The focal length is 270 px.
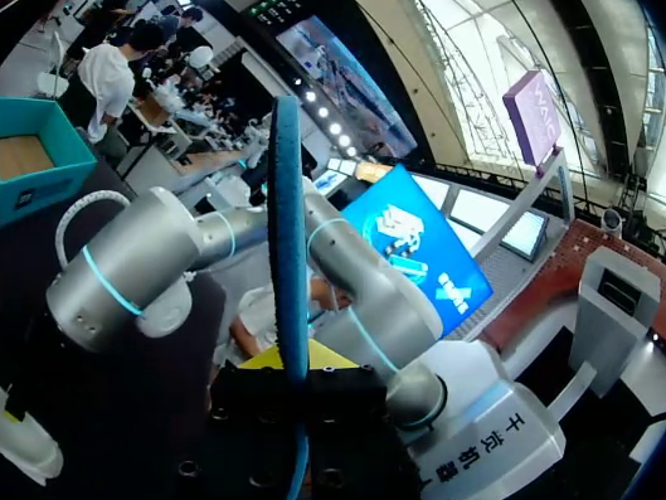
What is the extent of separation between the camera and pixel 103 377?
12.90 inches

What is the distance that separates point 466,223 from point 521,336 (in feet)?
5.563

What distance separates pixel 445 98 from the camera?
15.730ft

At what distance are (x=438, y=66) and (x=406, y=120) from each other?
5.122ft

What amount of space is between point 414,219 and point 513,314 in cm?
147.0

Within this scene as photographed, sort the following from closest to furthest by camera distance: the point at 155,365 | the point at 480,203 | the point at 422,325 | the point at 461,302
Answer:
the point at 422,325 → the point at 155,365 → the point at 461,302 → the point at 480,203

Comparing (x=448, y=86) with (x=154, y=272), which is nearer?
(x=154, y=272)

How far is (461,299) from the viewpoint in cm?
154.9

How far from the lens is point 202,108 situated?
3470mm

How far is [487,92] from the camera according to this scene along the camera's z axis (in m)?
3.734

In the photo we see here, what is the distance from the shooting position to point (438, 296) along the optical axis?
5.116 feet

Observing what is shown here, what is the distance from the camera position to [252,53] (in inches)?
189.95

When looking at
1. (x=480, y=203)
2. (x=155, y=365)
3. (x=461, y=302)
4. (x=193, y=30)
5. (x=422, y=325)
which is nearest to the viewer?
(x=422, y=325)

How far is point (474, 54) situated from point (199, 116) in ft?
15.843

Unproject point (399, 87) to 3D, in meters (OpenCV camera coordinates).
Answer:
(1.620, -3.635, 5.119)

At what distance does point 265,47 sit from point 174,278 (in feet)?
22.160

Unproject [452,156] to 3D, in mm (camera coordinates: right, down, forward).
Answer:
(2826, -2098, 5480)

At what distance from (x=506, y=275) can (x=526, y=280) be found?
0.832 feet

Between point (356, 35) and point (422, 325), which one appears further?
point (356, 35)

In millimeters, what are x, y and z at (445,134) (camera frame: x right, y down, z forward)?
(2599, -2551, 5246)

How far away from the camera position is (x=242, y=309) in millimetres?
1117

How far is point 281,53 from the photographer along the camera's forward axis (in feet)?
15.925

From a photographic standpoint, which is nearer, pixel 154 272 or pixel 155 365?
pixel 154 272
